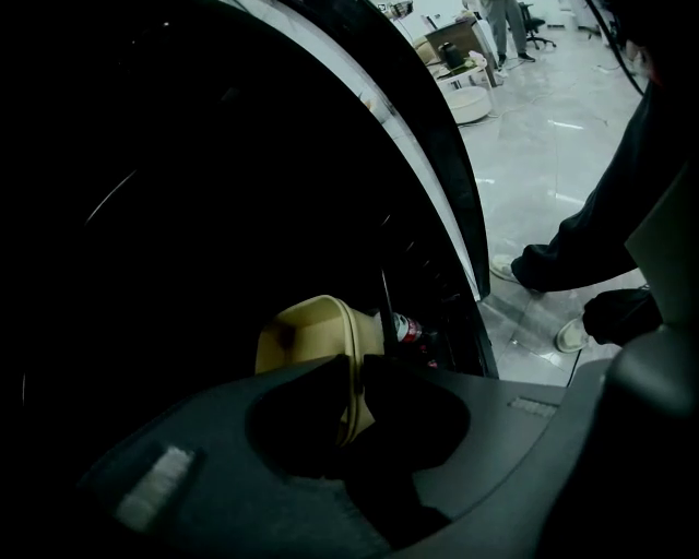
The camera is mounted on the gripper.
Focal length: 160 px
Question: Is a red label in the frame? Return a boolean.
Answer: True

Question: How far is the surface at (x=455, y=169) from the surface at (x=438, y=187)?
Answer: About 3 centimetres

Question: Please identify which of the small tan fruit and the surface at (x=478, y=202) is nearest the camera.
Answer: This photo doesn't show any small tan fruit.

